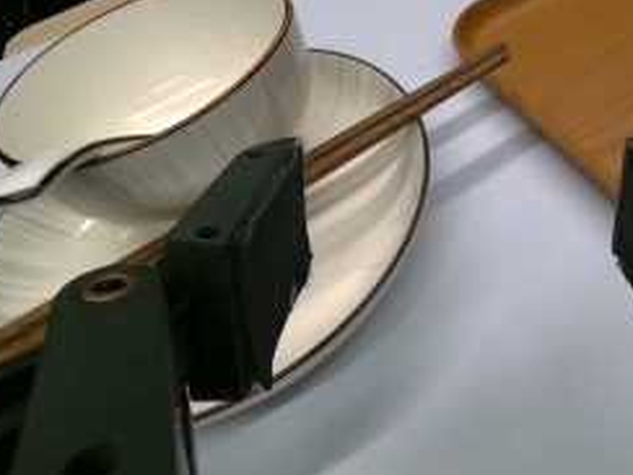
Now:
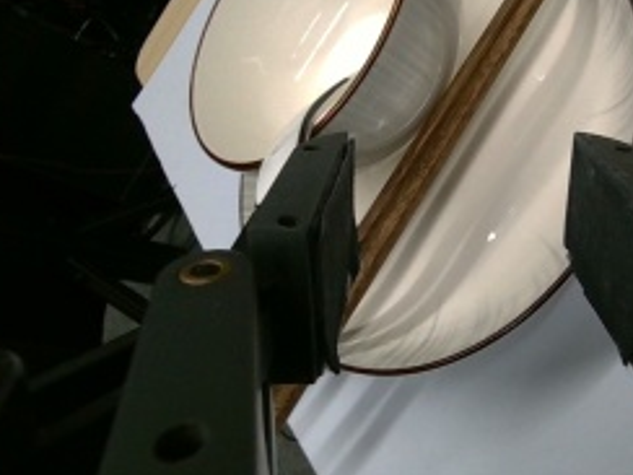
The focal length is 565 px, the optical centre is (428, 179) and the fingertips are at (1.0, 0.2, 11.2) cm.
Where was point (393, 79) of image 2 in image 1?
[193, 150]
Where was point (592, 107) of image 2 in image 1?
[364, 260]
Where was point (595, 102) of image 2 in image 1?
[367, 257]
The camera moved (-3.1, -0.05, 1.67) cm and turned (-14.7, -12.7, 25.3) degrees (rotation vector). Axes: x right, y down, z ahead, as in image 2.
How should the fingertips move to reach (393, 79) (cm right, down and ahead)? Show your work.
Match in image 1: (193, 150)
Lens distortion: small
With the camera's turn undone = (193, 150) rotated by (14.7, 12.7, -25.3) degrees = (301, 85)
Disparity in x = 301 − 393 = -92 px
Pixels from centre = 301 − 428 = -127 px
Depth = (focal length × move right − pixels from centre × move ahead) / disparity = (565 × (-3.1) − (-127) × 1.67) / (-92) = (-1751.5 − (-212.09)) / (-92) = -1539.41 / (-92) = 16.7 cm
Right of the camera = (x − centre x) × depth / focal length = (393 − 428) × 16.7 / 565 = -1.0 cm
Down from the camera = (y − centre y) × depth / focal length = (79 − 179) × 16.7 / 565 = -3.0 cm
From the fingertips = (right, down, depth) − fingertips = (-1.0, -3.0, 16.7) − (1.0, 0.2, 11.2) = (-2.0, -3.2, 5.5) cm
Between the fingers? no
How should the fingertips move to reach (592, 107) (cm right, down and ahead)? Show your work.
Match in image 1: (364, 260)
Lens distortion: small
With the camera's turn undone = (364, 260) rotated by (14.7, 12.7, -25.3) degrees = (495, 110)
Disparity in x = 495 − 592 = -97 px
Pixels from centre = 495 − 428 = 67 px
Depth = (focal length × move right − pixels from centre × move ahead) / disparity = (565 × (-3.1) − 67 × 1.67) / (-97) = (-1751.5 − 111.89) / (-97) = -1863.39 / (-97) = 19.2 cm
Right of the camera = (x − centre x) × depth / focal length = (592 − 428) × 19.2 / 565 = 5.6 cm
Down from the camera = (y − centre y) × depth / focal length = (107 − 179) × 19.2 / 565 = -2.4 cm
From the fingertips = (right, down, depth) − fingertips = (5.6, -2.4, 19.2) − (1.0, 0.2, 11.2) = (4.6, -2.6, 8.0) cm
Between the fingers? no
